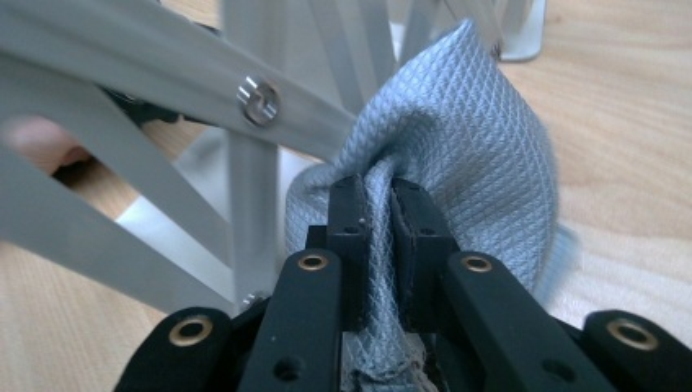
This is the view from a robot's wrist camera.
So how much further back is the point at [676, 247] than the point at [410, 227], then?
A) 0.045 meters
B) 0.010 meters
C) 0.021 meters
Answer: A
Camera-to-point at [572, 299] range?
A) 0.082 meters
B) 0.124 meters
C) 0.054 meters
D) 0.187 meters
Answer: B
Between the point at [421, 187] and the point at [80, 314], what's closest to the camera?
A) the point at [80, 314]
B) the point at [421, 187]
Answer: B
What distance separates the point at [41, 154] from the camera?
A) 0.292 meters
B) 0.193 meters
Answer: B
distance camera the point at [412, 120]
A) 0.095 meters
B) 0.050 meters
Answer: A
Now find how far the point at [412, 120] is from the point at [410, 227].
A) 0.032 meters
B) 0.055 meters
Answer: A
